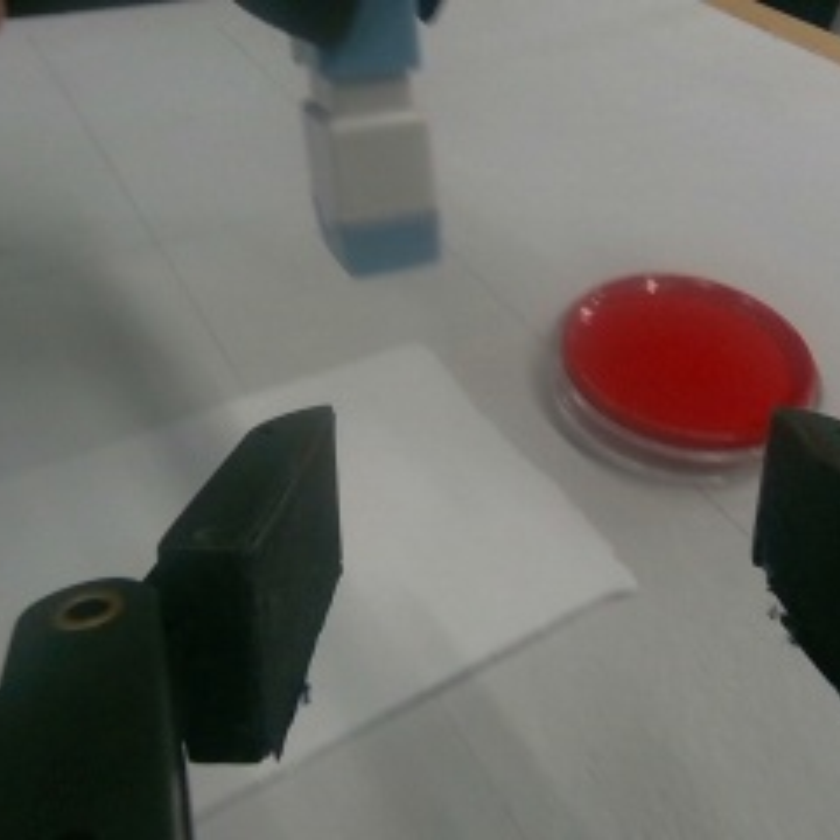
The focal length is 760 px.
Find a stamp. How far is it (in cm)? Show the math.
Pixel: (365, 148)
Opposite edges: (305, 143), (427, 132)
Span in the image = √((427 - 305)² + (143 - 132)²) = 122 px
Physical span ≈ 1.9 cm
Distance from the camera = focal length · physical span / span in the image = 760 · 1.9 / 122 = 11.8 cm
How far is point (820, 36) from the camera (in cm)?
51.5
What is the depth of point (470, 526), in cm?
19.6
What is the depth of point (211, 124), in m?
0.343
